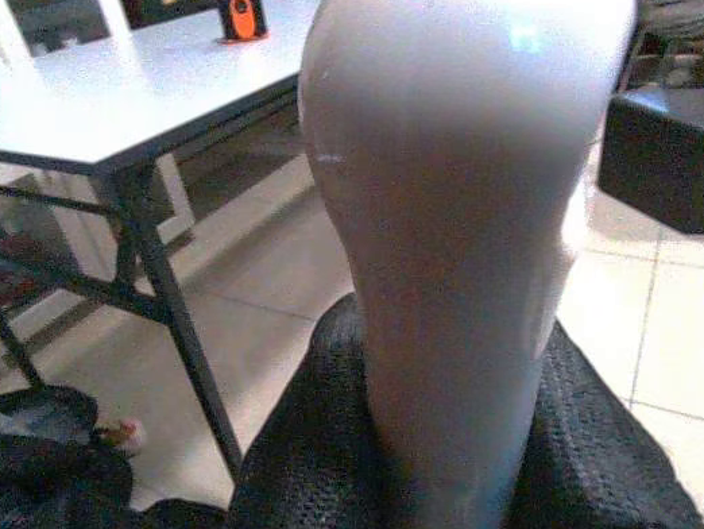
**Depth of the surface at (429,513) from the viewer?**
The surface at (429,513) sits about 6.3 cm away.

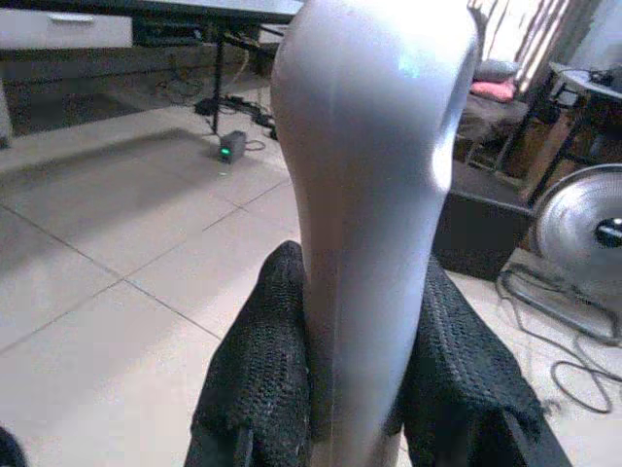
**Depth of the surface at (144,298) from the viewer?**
The surface at (144,298) sits about 95.2 cm away.

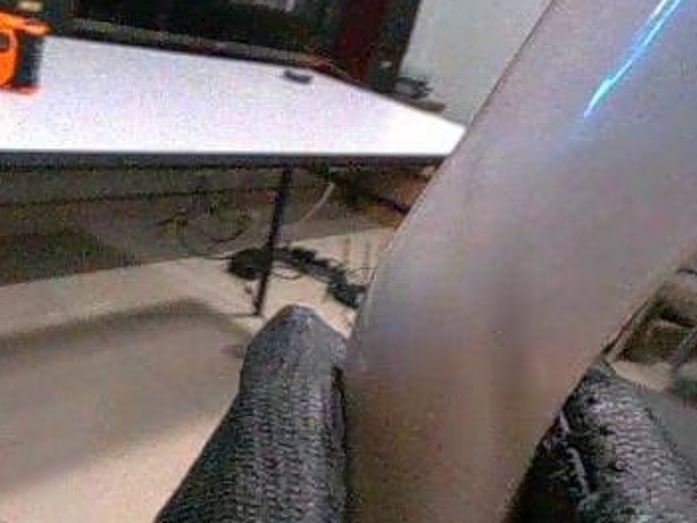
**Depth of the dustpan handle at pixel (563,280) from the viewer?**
The dustpan handle at pixel (563,280) sits about 6.5 cm away.

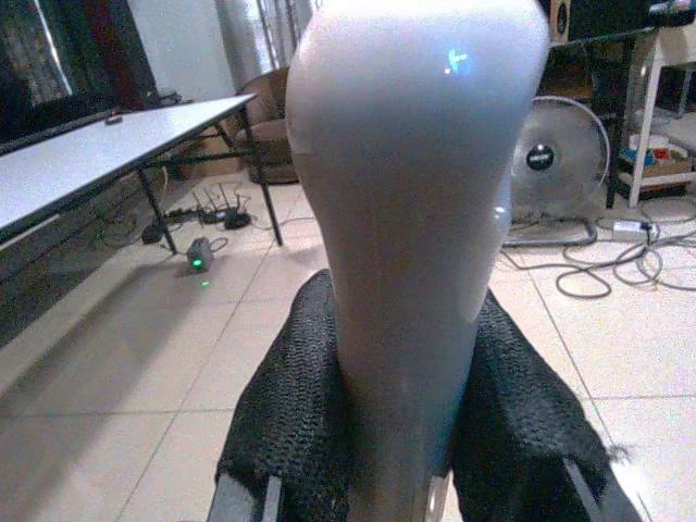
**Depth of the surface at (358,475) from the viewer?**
The surface at (358,475) sits about 7.2 cm away.

